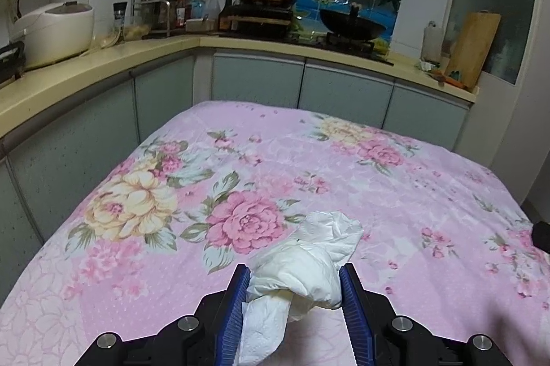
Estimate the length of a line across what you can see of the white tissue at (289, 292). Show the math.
True size ≈ 3.2 cm
Endpoints: (259, 254), (306, 313)
Size in the image = √((306 - 259)² + (313 - 254)²) = 75 px
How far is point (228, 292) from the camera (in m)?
0.091
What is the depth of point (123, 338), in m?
0.151
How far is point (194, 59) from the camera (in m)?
0.964
